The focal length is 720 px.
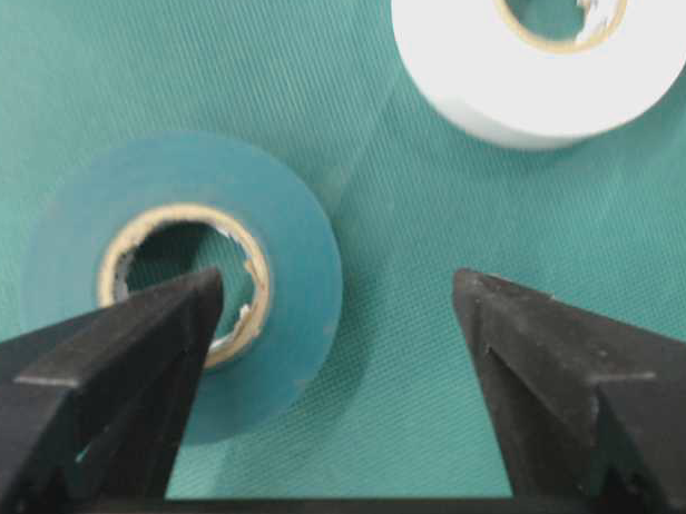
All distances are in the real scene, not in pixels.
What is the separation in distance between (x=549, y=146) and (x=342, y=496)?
10.5 centimetres

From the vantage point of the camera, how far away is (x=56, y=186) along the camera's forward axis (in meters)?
0.177

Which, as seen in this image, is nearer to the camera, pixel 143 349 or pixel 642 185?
pixel 143 349

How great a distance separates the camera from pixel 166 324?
0.120m

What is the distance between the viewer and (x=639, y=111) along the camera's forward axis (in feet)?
0.593

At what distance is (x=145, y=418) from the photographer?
124 millimetres

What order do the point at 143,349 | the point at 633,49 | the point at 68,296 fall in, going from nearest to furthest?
the point at 143,349
the point at 68,296
the point at 633,49

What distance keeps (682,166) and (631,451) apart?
14.6 cm

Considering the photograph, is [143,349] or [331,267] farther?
[331,267]

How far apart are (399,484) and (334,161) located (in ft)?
0.279

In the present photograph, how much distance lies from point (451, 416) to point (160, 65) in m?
0.117

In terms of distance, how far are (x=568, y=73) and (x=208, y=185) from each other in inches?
3.60

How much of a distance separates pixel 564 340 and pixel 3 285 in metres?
0.133

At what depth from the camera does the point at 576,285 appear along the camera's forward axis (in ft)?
0.644

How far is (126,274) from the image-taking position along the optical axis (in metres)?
0.175

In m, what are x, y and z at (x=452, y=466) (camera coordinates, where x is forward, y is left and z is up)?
(0.189, -0.029, -0.055)

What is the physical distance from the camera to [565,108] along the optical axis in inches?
7.00

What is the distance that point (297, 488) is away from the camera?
18.2 cm

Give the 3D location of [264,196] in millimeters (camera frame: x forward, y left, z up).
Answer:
(166, 18, 14)

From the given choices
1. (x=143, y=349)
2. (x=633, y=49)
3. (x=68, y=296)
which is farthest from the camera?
(x=633, y=49)

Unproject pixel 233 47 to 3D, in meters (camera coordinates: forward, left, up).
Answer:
(0.186, 0.028, 0.054)

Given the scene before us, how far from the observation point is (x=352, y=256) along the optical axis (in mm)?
187

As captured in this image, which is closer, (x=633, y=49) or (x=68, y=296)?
(x=68, y=296)
